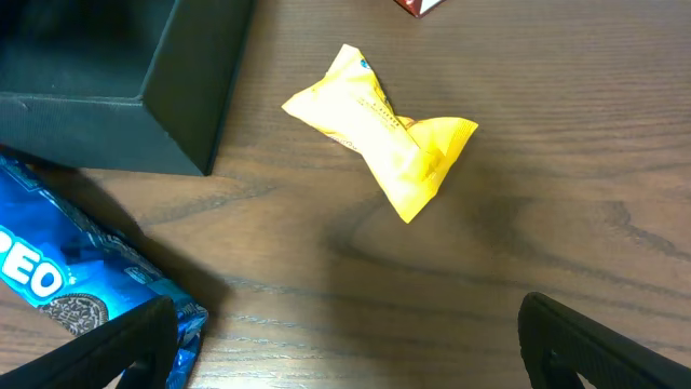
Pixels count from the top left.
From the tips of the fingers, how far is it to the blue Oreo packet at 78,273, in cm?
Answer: 14.3 cm
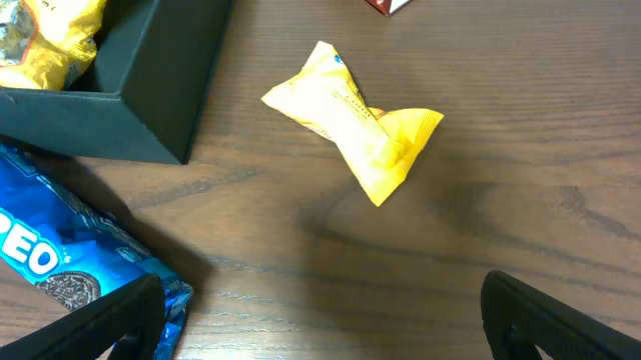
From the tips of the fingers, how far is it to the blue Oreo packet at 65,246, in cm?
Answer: 14.8 cm
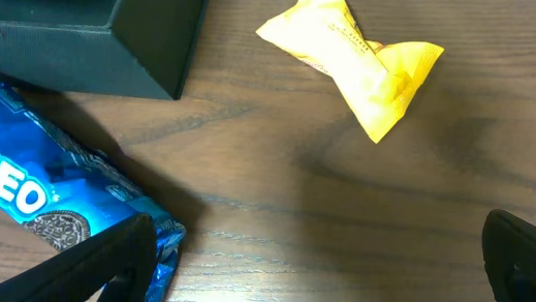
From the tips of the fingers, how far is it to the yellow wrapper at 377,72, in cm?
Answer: 11.3 cm
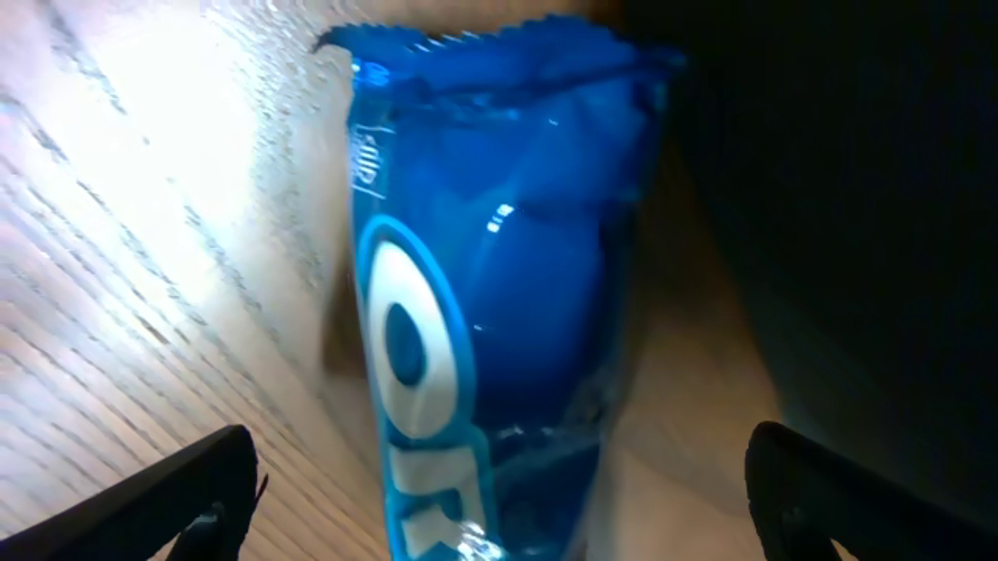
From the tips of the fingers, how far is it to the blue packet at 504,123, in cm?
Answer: 6.3 cm
